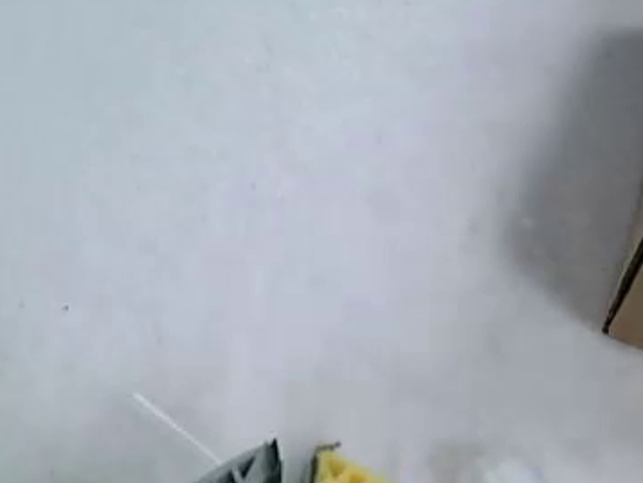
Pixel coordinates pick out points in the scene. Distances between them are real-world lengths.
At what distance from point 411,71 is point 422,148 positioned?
0.127ft

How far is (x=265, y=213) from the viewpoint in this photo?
0.258 meters

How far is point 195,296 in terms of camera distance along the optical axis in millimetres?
239

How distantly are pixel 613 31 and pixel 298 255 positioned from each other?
0.158 meters

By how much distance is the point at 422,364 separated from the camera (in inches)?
8.83

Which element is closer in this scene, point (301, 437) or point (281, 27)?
point (301, 437)

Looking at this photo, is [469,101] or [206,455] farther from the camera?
[469,101]

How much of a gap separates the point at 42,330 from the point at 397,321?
101 millimetres

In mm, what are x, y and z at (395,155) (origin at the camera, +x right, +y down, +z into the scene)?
(25, -28, 273)

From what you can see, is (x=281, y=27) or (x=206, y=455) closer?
(x=206, y=455)

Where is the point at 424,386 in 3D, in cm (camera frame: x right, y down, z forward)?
(2.8, 4.0, 22.0)

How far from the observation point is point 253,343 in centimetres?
22.9

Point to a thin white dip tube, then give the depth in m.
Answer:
[175,429], 0.212 m

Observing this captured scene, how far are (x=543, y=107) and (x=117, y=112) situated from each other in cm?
14.8

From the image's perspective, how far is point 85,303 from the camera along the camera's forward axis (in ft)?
0.779

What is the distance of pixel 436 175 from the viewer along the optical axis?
268 mm

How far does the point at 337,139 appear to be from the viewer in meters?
0.278

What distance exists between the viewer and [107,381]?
222mm
